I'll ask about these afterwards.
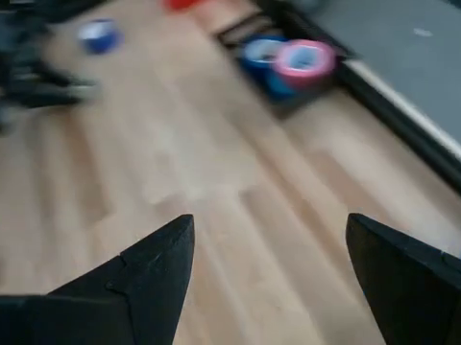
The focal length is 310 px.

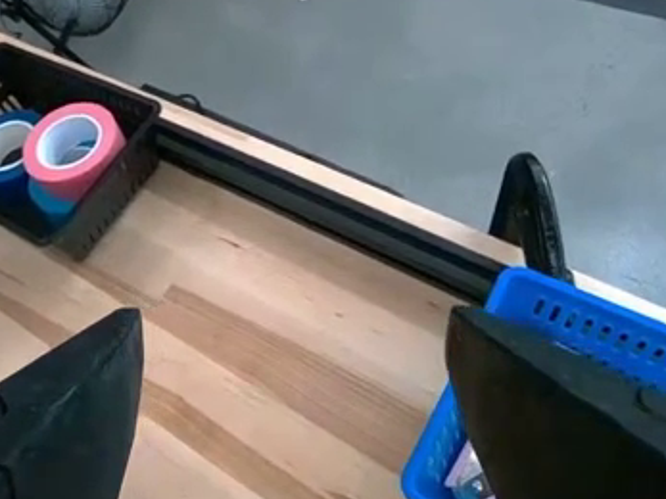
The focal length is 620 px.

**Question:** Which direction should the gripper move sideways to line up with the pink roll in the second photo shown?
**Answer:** left

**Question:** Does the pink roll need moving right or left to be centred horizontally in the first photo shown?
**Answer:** left

